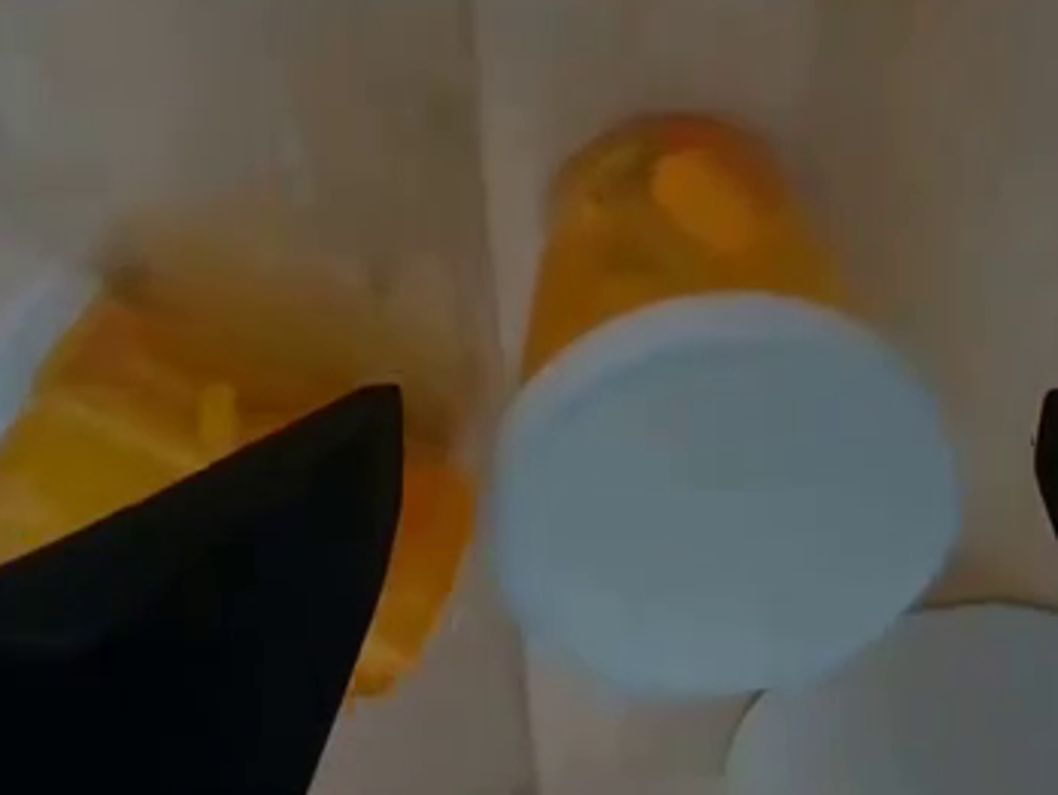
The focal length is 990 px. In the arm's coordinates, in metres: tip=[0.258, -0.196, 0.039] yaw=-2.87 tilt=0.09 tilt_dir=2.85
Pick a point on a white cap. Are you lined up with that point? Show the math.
White cap: at (719, 474)
Spot straight below the gripper: (742, 443)
Gap right in the image: about -0.005 m
Gap up in the image: about 0.008 m, ignoring height (the point only appears below the landing spot because of the viewpoint)
Image right, in the arm's axes = (cos(yaw), sin(yaw)) = (cos(-2.87), sin(-2.87)) = (-0.963, -0.268)
Image up, in the arm's axes = (-sin(yaw), cos(yaw)) = (0.268, -0.963)
Move = gap right * image right + gap up * image up = -0.005 * (-0.963, -0.268) + 0.008 * (0.268, -0.963) = (0.007, -0.006) m
Goal = tip + move = (0.258, -0.196) + (0.007, -0.006) = (0.265, -0.202) m
Length of the move = sqrt(0.007^2 + (-0.006)^2) = 0.009 m
Lined up (within 0.02 m)? 0.009 < 0.02, so yes
